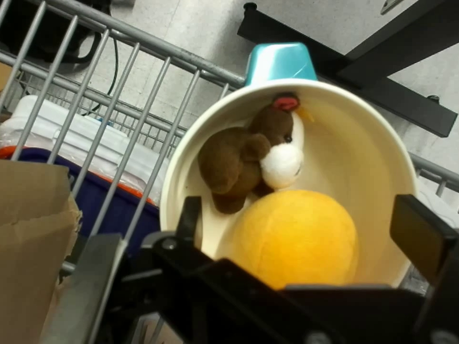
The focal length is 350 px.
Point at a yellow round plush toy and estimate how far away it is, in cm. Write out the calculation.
Location: (300, 239)
Edges: (233, 242), (357, 234)
Apparent size = sqrt((357 - 233)^2 + (242 - 234)^2) = 124 px
True size: about 6.3 cm
Depth = focal length * true size / apparent size = 350 * 6.3 / 124 = 17.8 cm
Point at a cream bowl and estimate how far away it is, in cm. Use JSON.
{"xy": [360, 144], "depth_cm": 18.3}
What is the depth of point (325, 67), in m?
0.875
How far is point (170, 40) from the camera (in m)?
0.924
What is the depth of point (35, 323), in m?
0.196
